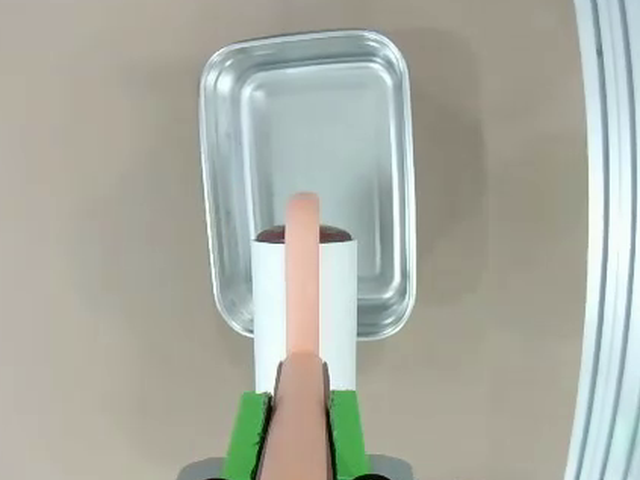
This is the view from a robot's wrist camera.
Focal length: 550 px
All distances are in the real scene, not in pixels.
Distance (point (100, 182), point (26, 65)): 130 mm
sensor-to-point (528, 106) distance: 343 mm
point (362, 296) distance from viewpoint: 378 mm
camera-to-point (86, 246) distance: 421 mm
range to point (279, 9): 365 mm
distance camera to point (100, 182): 411 mm
